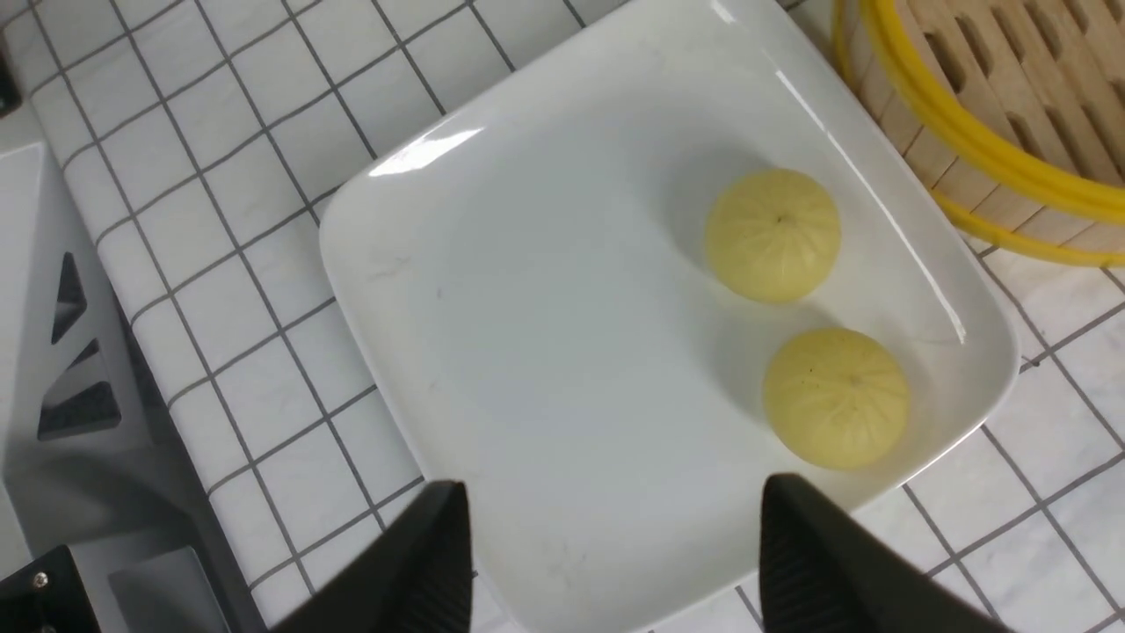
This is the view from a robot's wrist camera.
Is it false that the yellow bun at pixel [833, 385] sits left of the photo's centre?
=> Yes
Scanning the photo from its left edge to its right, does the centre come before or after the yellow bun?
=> Before
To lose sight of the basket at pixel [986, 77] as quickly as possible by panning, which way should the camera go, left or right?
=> Left
